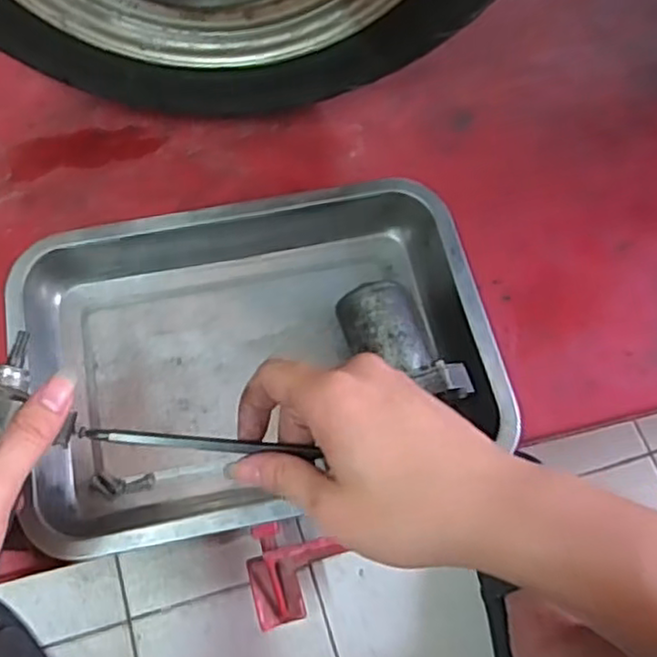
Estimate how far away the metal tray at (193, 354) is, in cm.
46.6
